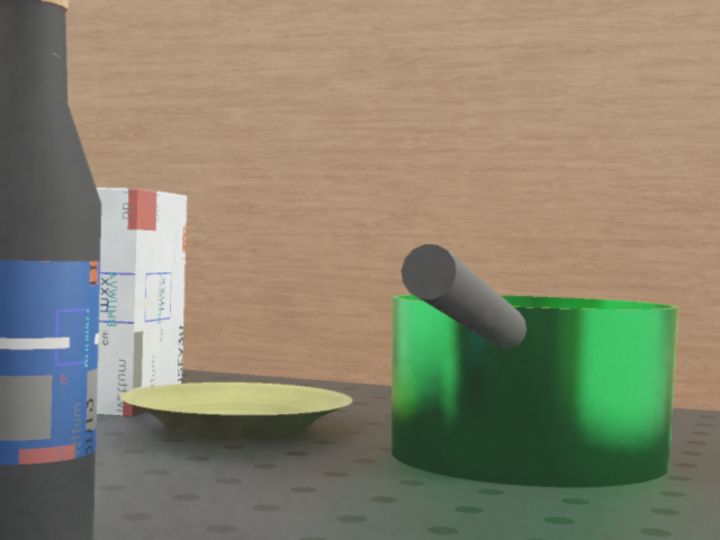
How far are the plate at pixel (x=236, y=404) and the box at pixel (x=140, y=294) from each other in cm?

about 10.7 centimeters

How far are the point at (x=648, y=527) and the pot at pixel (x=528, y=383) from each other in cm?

about 10.5 centimeters

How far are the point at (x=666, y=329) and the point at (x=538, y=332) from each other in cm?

about 8.3 centimeters

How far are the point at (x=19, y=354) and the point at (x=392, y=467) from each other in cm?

about 27.2 centimeters

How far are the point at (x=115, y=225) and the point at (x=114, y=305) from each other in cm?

about 5.7 centimeters

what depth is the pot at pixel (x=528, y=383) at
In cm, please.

about 56.9 centimeters

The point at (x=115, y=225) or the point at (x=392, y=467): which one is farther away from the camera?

the point at (x=115, y=225)

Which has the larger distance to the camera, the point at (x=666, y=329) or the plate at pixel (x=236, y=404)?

the plate at pixel (x=236, y=404)

